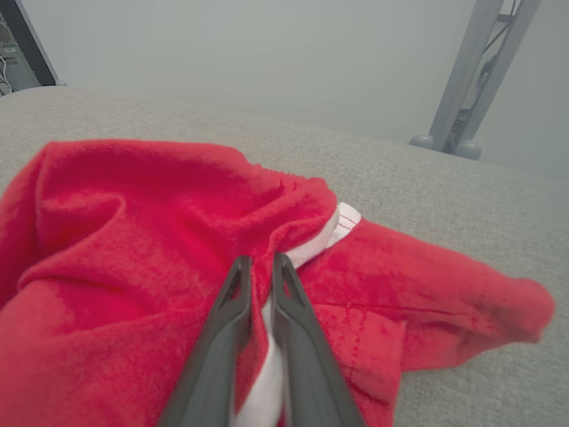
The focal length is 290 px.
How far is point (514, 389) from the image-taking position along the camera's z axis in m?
0.115

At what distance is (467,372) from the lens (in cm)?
12.1

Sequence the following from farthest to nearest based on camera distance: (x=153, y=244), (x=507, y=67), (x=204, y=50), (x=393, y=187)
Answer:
(x=204, y=50), (x=507, y=67), (x=393, y=187), (x=153, y=244)

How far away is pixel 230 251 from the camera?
0.114m

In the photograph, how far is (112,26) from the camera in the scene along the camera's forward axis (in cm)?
63.7

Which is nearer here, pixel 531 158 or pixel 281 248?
pixel 281 248

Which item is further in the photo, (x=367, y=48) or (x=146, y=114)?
(x=367, y=48)

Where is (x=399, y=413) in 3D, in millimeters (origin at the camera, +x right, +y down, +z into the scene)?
(44, 76, 108)

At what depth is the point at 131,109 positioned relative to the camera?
14.79 inches

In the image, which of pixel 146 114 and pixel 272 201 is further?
pixel 146 114

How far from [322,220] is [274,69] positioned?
526 millimetres

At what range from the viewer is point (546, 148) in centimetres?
48.6

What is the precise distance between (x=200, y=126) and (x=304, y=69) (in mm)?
304

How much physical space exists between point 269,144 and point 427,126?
369mm

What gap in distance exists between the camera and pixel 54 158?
104 mm

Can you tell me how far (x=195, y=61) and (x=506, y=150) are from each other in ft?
1.969

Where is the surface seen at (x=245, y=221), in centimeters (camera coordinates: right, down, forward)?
(-1.5, 0.3, 11.3)

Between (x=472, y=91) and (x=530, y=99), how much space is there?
0.079m

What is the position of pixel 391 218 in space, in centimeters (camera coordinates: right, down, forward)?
(6.7, 0.4, 19.1)

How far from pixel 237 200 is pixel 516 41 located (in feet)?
1.681

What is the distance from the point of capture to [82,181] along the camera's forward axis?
10.9 cm

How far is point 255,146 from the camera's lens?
0.276 meters

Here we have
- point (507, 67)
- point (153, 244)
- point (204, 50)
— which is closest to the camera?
point (153, 244)
